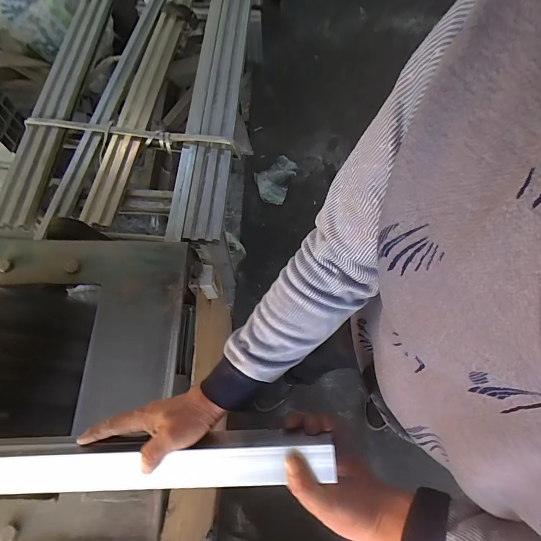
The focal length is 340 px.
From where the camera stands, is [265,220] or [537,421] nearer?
[537,421]

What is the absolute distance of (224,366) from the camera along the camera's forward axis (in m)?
0.42

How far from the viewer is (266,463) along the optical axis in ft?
1.25

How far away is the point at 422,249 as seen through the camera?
0.24 meters

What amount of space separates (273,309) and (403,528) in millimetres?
270

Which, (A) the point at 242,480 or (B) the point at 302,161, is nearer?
(A) the point at 242,480

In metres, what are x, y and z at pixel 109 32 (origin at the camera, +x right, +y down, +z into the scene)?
(-0.782, -1.159, 1.642)

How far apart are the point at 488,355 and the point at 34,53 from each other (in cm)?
216.7

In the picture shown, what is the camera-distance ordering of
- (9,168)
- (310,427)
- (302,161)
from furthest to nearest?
(302,161)
(9,168)
(310,427)

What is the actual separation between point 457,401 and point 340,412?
1071 millimetres

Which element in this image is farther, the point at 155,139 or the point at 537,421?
the point at 155,139

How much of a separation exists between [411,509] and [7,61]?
226.9 centimetres

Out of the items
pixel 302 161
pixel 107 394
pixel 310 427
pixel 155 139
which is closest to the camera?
pixel 310 427

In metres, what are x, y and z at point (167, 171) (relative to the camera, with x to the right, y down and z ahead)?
(-0.450, -0.432, 1.472)

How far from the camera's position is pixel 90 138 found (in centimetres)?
101.3

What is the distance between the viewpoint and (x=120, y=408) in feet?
1.92

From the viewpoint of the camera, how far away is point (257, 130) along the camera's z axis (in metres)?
1.75

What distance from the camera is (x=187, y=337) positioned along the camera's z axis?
97.4cm

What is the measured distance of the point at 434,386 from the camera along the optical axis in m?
0.31

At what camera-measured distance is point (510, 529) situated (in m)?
0.32

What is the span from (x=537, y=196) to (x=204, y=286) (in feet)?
1.87

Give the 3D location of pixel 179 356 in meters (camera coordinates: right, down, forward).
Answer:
(-0.255, 0.242, 0.947)

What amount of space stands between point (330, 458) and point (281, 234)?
4.070ft
